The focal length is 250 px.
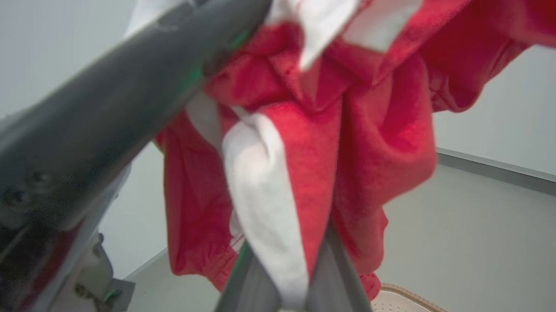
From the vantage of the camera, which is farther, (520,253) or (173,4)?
(520,253)

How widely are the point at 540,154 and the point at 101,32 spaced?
1009mm

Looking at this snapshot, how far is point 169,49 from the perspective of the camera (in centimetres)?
6.4

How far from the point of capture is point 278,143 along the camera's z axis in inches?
2.63

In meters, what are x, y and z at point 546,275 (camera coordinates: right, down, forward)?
(0.554, 0.248, 0.471)

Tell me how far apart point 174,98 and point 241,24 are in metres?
0.03

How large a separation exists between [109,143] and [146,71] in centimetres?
2.1

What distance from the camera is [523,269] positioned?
493mm

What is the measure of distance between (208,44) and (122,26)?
584mm

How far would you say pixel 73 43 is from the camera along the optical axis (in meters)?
0.45

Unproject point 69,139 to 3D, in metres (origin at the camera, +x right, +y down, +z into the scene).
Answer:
(-0.050, -0.004, 0.059)

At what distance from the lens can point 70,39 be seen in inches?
17.68

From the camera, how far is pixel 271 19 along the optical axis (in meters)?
0.07

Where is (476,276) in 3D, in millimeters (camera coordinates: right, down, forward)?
(428, 261, 512)

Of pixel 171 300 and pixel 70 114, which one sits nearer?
pixel 70 114

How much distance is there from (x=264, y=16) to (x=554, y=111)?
2.404 ft

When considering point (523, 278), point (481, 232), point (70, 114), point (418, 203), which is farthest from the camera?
point (418, 203)

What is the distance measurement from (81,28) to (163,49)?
1.849ft

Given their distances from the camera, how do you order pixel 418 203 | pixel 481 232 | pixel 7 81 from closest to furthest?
1. pixel 7 81
2. pixel 481 232
3. pixel 418 203

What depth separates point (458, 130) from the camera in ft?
2.18

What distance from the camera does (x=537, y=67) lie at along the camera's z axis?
18.75 inches

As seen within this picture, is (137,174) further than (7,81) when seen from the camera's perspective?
Yes

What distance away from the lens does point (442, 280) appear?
0.53 m
